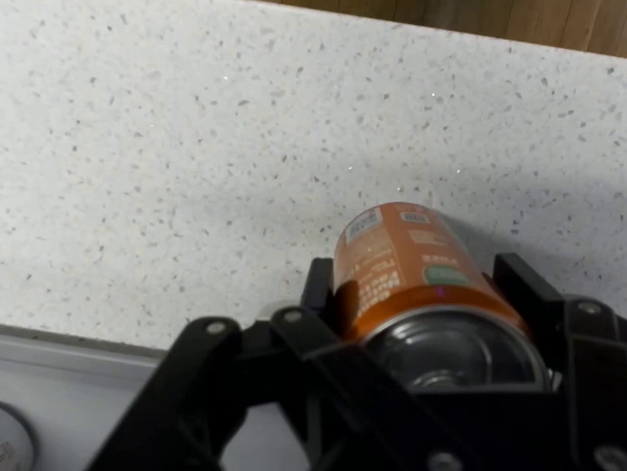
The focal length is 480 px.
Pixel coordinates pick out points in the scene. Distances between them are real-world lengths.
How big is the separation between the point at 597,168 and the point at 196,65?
0.582 feet

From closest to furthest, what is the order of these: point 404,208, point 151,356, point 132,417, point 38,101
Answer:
point 132,417 → point 404,208 → point 38,101 → point 151,356

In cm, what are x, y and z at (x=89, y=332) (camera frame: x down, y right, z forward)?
(4.8, -11.1, 24.0)

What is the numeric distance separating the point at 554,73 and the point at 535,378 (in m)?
0.131

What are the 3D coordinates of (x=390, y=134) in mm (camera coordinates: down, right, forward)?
(-43, 33, 204)

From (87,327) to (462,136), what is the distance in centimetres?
20.0

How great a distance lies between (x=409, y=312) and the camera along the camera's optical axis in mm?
122

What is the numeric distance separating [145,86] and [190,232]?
6.6 centimetres

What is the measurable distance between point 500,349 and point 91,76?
189 mm

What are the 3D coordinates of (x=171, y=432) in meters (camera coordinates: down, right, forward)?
(0.034, -0.025, 0.084)

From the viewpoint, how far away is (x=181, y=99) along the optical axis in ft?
0.668

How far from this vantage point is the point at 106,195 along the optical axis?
21.8cm

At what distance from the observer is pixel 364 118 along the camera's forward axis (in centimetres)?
20.2

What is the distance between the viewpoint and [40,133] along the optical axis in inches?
8.31

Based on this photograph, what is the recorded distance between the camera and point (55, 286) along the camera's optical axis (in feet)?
0.766

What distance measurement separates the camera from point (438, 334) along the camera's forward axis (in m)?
0.125

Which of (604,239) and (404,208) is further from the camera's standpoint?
(604,239)

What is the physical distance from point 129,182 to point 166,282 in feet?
0.164

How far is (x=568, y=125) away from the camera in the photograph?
0.199m

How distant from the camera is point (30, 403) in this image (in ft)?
0.825

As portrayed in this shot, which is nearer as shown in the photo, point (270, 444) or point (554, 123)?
point (554, 123)

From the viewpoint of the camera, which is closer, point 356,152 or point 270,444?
point 356,152

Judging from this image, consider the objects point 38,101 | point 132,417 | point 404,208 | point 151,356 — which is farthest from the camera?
point 151,356
